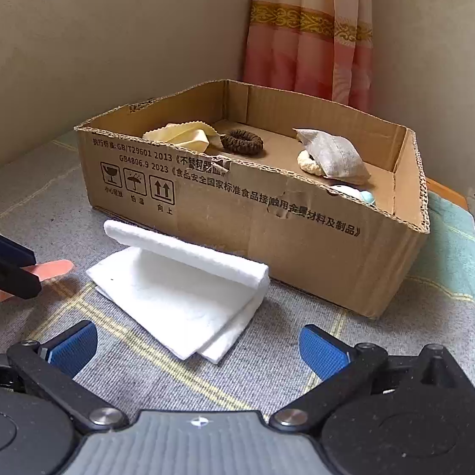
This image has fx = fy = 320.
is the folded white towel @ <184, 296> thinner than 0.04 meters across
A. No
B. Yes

A

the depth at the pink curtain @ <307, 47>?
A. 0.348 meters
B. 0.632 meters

B

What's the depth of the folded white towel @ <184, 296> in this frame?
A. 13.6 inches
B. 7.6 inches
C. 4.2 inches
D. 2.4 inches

B

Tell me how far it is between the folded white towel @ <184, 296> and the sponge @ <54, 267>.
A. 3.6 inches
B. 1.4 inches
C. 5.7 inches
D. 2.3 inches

A

